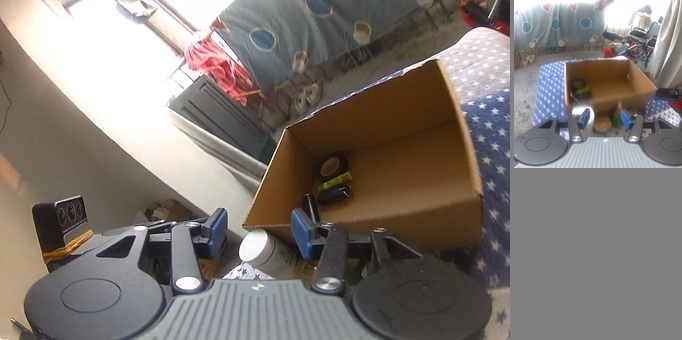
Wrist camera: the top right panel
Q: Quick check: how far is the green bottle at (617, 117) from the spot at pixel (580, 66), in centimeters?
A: roughly 25.8 cm
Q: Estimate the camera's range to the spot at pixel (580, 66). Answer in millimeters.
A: roughly 411 mm
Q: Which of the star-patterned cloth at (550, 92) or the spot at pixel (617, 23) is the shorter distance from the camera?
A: the star-patterned cloth at (550, 92)
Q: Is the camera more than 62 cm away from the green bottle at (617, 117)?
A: no
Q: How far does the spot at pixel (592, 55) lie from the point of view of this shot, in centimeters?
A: roughly 183.6 cm
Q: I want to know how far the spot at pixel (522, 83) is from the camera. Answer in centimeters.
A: roughly 105.5 cm
